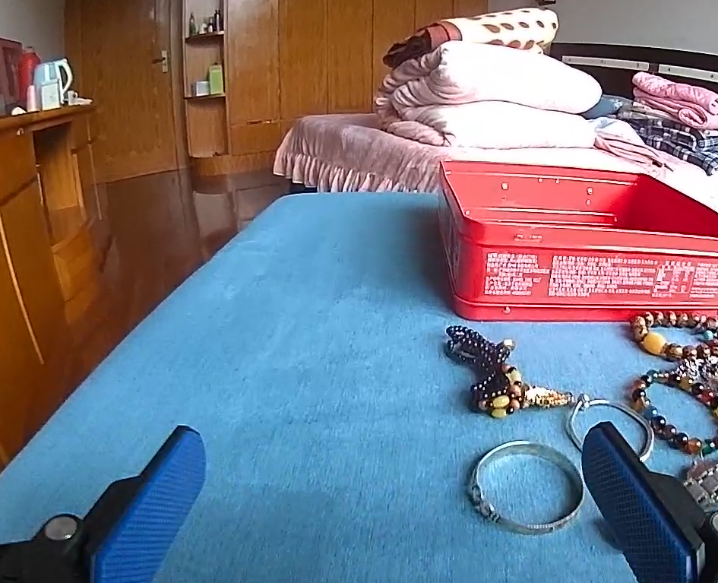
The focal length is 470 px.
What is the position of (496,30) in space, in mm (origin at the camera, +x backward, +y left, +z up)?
(-1190, -396, 782)

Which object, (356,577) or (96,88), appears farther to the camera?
(96,88)

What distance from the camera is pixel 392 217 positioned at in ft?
1.664

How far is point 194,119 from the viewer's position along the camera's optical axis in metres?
3.330

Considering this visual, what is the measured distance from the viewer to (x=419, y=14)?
3363mm

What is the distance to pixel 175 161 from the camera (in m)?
3.588

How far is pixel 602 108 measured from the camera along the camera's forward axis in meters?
2.319

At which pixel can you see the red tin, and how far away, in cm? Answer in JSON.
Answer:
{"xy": [599, 247], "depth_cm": 27.0}

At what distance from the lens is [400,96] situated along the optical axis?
1.412 m

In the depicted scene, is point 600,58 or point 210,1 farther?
point 210,1

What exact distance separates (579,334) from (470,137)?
1084 mm

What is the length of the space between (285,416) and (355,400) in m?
0.037

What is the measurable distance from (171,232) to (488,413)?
7.489ft

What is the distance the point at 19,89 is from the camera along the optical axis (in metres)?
1.582

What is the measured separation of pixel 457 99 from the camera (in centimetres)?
122.8

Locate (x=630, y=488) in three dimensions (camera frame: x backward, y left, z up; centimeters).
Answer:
(-7.8, -5.5, -4.1)

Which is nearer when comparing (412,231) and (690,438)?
(690,438)

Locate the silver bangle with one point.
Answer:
(528, 487)

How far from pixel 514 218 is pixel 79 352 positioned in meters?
1.292
